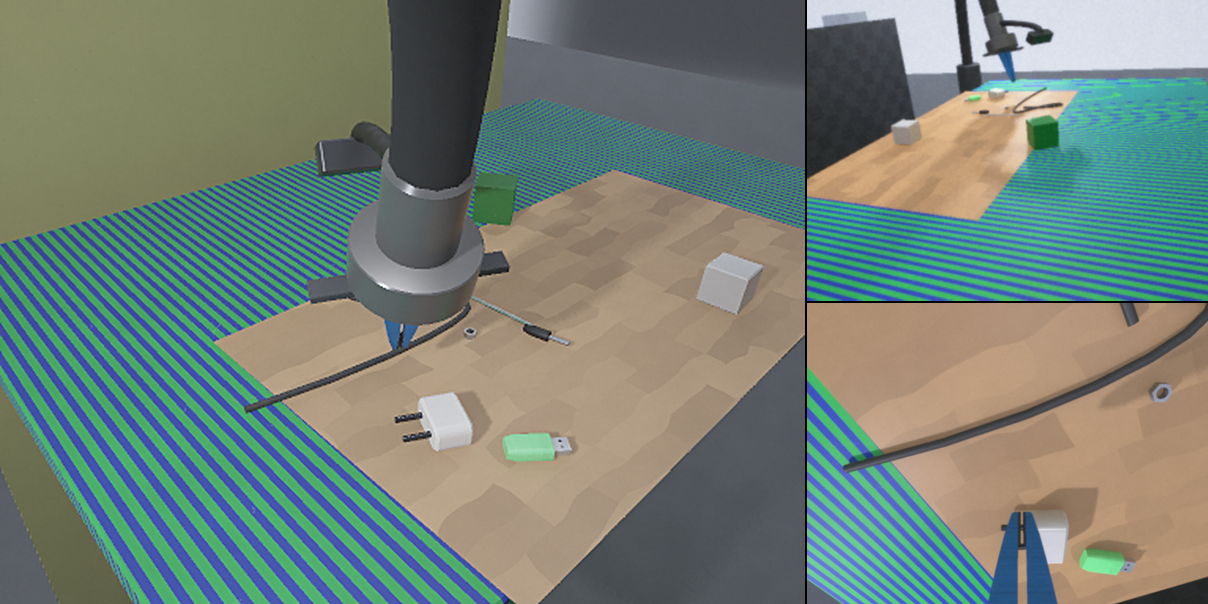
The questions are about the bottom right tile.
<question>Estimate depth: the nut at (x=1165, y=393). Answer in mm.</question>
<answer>Roughly 130 millimeters</answer>
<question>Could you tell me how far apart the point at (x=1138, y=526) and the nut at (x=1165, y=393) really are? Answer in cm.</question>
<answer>Roughly 10.2 centimeters</answer>
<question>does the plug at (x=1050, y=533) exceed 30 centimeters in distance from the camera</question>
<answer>No</answer>
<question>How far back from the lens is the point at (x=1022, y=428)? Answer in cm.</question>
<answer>Roughly 14.5 centimeters</answer>
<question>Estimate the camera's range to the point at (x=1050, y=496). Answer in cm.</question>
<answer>Roughly 16.8 centimeters</answer>
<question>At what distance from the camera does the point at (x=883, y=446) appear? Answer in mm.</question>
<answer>Roughly 153 millimeters</answer>
